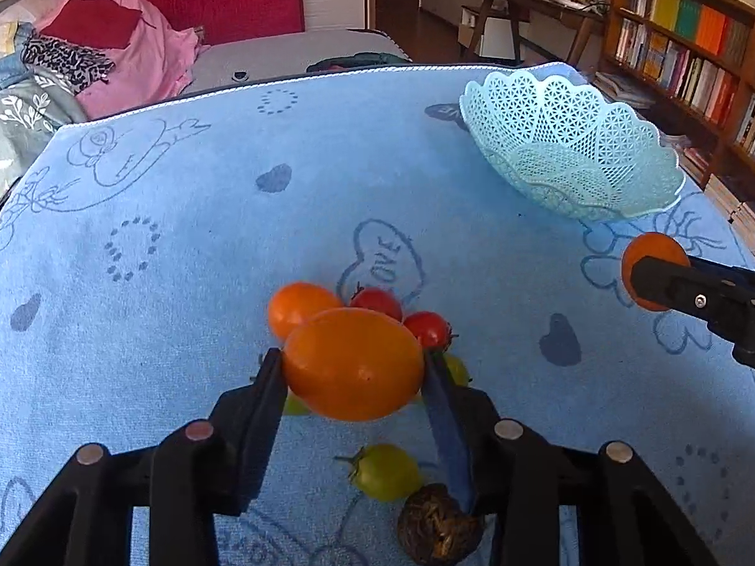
closest between the pale blue lattice basket and the oval orange tomato at (355, 364): The oval orange tomato.
closest between the dark brown wrinkled fruit and the green tomato at (386, 470): The dark brown wrinkled fruit.
the oval orange tomato at (355, 364) width, estimated: 4 cm.
